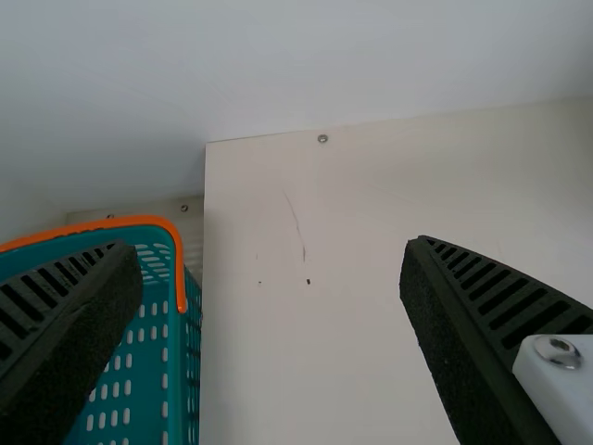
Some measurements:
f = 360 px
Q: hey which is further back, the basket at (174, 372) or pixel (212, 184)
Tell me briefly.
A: Looking at the basket at (174, 372) and pixel (212, 184), the one further back is pixel (212, 184).
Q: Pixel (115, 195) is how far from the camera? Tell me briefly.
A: The depth of pixel (115, 195) is 24.6 inches.
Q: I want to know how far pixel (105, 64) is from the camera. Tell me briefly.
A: From the lens, pixel (105, 64) is about 15.8 inches away.
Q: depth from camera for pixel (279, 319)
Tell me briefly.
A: The distance between the lens and pixel (279, 319) is 16.3 inches.
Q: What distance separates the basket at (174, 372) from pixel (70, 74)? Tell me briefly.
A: The basket at (174, 372) and pixel (70, 74) sit about 13.7 inches from each other.
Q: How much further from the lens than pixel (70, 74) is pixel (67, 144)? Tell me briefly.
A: The range offset of pixel (67, 144) beyond pixel (70, 74) is 3.8 inches.
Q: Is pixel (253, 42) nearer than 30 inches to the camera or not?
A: yes
